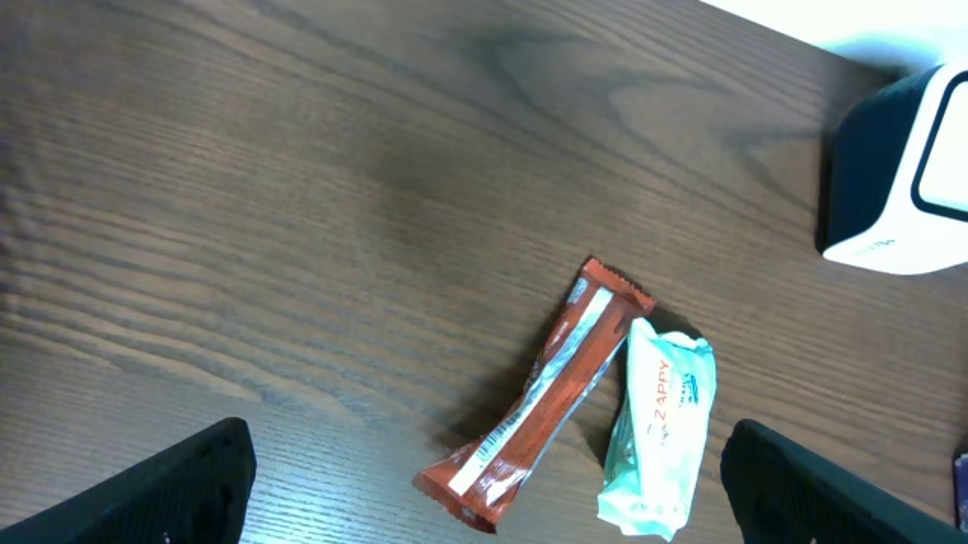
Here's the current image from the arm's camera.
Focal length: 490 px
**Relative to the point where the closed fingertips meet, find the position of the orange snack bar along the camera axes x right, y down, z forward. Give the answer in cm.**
(-0.7, 7.5, 15.8)

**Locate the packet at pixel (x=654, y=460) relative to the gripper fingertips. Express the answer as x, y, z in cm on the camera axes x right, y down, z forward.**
(9.0, 6.7, 16.7)

